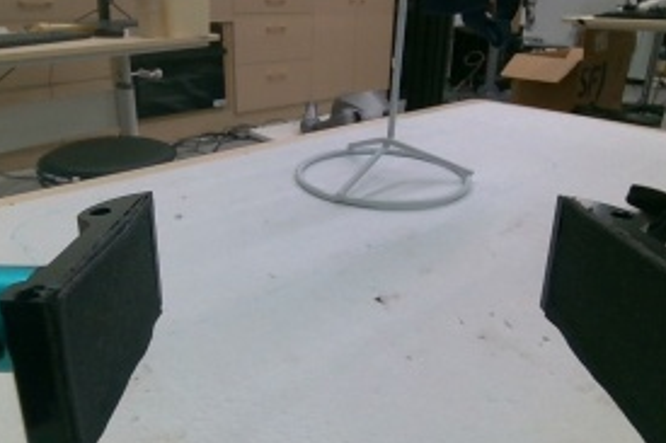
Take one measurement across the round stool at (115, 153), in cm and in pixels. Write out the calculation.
Actual span ≈ 29.6 cm
Opposite edges: (38, 169), (166, 143)
Span in pixels = √((166 − 38)² + (169 − 143)²) = 131 px
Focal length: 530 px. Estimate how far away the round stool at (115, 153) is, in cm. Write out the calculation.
Depth = focal length × actual span / span in pixels = 530 × 29.6 / 131 = 119.8 cm
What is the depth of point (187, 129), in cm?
290.3
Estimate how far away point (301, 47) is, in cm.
321.7
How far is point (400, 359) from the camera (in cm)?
21.2
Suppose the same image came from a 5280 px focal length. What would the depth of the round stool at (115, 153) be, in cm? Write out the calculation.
Depth = focal length × actual span / span in pixels = 5280 × 29.6 / 131 = 1193.0 cm
